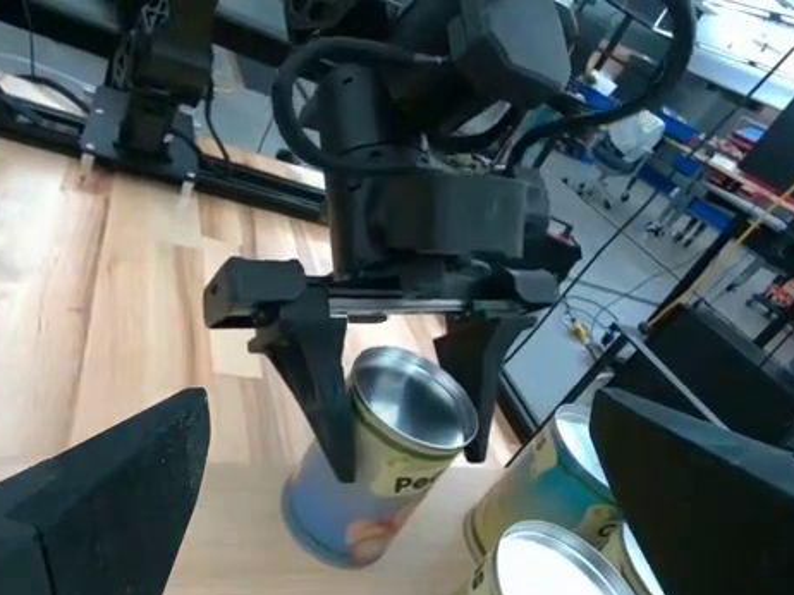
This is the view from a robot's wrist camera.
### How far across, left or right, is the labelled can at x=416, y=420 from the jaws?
Right by 1.8 cm.

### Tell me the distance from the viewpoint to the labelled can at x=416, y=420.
25.9 cm.

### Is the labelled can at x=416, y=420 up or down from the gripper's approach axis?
Down.

